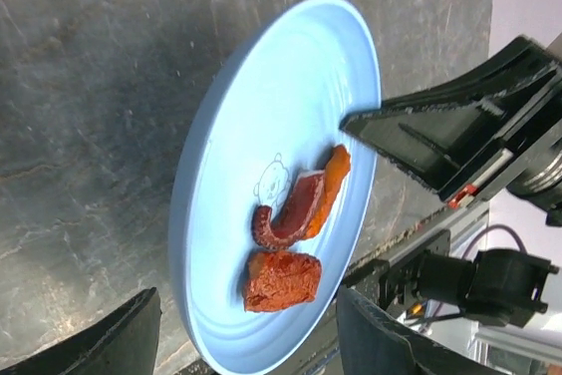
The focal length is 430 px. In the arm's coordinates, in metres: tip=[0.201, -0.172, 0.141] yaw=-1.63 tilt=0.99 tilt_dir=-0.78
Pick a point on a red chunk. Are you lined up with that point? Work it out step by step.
Red chunk: at (283, 281)
Going straight down, the gripper lands at: (81, 240)
Offset right in the picture ≈ 0.079 m
Offset up in the picture ≈ -0.023 m
Picture right, in the arm's axes = (cos(yaw), sin(yaw)) = (cos(-1.63), sin(-1.63)) = (-0.059, -0.998)
Picture up, in the arm's axes = (-sin(yaw), cos(yaw)) = (0.998, -0.059)
Move = offset right × picture right + offset up × picture up = 0.079 × (-0.059, -0.998) + (-0.023) × (0.998, -0.059) = (-0.028, -0.077) m
New position = tip + move = (0.201, -0.172) + (-0.028, -0.077) = (0.173, -0.249) m
Distance to move = √((-0.028)² + (-0.077)²) = 0.082 m
Lined up (within 0.02 m)? 0.082 ≥ 0.02, so no
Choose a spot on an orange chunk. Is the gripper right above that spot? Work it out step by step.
Orange chunk: at (331, 180)
Going straight down, the gripper lands at: (81, 240)
Offset right in the picture ≈ 0.128 m
Offset up in the picture ≈ 0.032 m
Picture right, in the arm's axes = (cos(yaw), sin(yaw)) = (cos(-1.63), sin(-1.63)) = (-0.059, -0.998)
Picture up, in the arm's axes = (-sin(yaw), cos(yaw)) = (0.998, -0.059)
Move = offset right × picture right + offset up × picture up = 0.128 × (-0.059, -0.998) + 0.032 × (0.998, -0.059) = (0.024, -0.130) m
New position = tip + move = (0.201, -0.172) + (0.024, -0.130) = (0.225, -0.302) m
Distance to move = √(0.024² + (-0.130)²) = 0.132 m
Lined up (within 0.02 m)? 0.132 ≥ 0.02, so no
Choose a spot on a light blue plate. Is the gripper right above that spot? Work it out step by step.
Light blue plate: at (263, 120)
Going straight down, the gripper lands at: (81, 240)
Offset right in the picture ≈ 0.059 m
Offset up in the picture ≈ 0.064 m
Picture right, in the arm's axes = (cos(yaw), sin(yaw)) = (cos(-1.63), sin(-1.63)) = (-0.059, -0.998)
Picture up, in the arm's axes = (-sin(yaw), cos(yaw)) = (0.998, -0.059)
Move = offset right × picture right + offset up × picture up = 0.059 × (-0.059, -0.998) + 0.064 × (0.998, -0.059) = (0.060, -0.063) m
New position = tip + move = (0.201, -0.172) + (0.060, -0.063) = (0.261, -0.235) m
Distance to move = √(0.060² + (-0.063)²) = 0.087 m
Lined up (within 0.02 m)? 0.087 ≥ 0.02, so no
